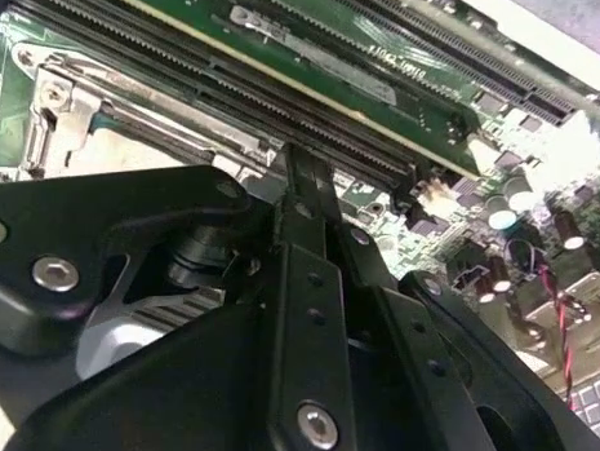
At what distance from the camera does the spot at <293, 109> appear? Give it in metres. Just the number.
0.157
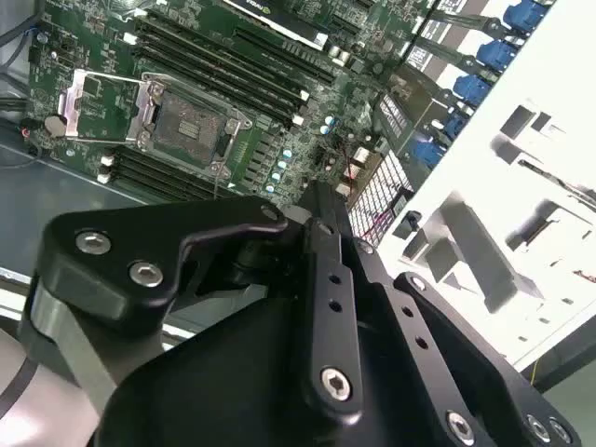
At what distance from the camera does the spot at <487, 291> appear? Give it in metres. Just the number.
0.300
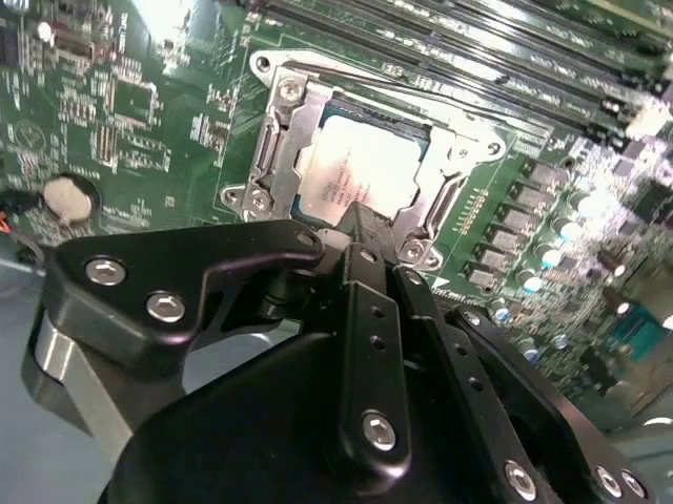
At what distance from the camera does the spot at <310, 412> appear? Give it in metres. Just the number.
0.072
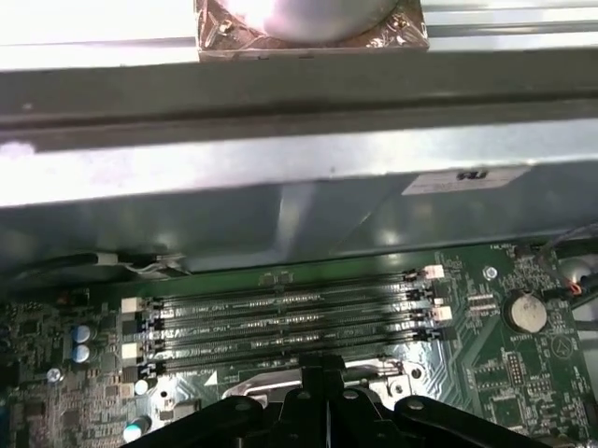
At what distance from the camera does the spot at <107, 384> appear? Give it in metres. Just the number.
0.179
